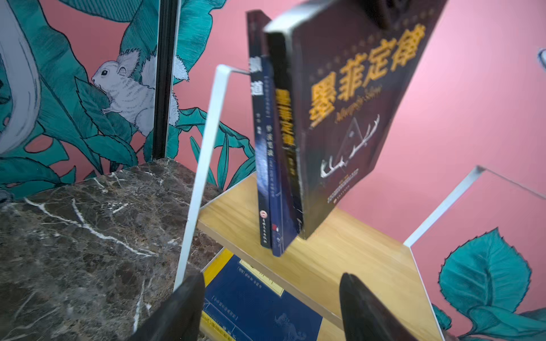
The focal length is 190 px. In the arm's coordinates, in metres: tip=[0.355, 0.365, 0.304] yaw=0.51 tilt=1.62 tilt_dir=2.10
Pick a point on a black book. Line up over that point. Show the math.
Black book: at (345, 47)
Where the gripper would land: below the image
Offset right in the image: about 0.007 m
Offset up in the image: about 0.065 m
Image right, in the arm's axes = (cos(yaw), sin(yaw)) = (cos(0.51), sin(0.51)) = (0.873, 0.488)
Image up, in the arm's axes = (-sin(yaw), cos(yaw)) = (-0.488, 0.873)
Move = offset right * image right + offset up * image up = 0.007 * (0.873, 0.488) + 0.065 * (-0.488, 0.873) = (-0.026, 0.060) m
New position = tip + move = (0.355, 0.365) + (-0.026, 0.060) = (0.329, 0.425) m
Distance to move = sqrt((-0.026)^2 + 0.060^2) = 0.065 m
Lined up to begin with (within 0.02 m)? 0.065 >= 0.02, so no
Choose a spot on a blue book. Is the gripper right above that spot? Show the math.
Blue book: at (251, 310)
Where the gripper would land: below the image
Offset right in the image: about 0.042 m
Offset up in the image: about 0.128 m
Image right, in the arm's axes = (cos(yaw), sin(yaw)) = (cos(0.51), sin(0.51)) = (0.873, 0.488)
Image up, in the arm's axes = (-sin(yaw), cos(yaw)) = (-0.488, 0.873)
Move = offset right * image right + offset up * image up = 0.042 * (0.873, 0.488) + 0.128 * (-0.488, 0.873) = (-0.026, 0.132) m
New position = tip + move = (0.355, 0.365) + (-0.026, 0.132) = (0.329, 0.497) m
Distance to move = sqrt((-0.026)^2 + 0.132^2) = 0.135 m
Lined up (within 0.02 m)? 0.135 >= 0.02, so no
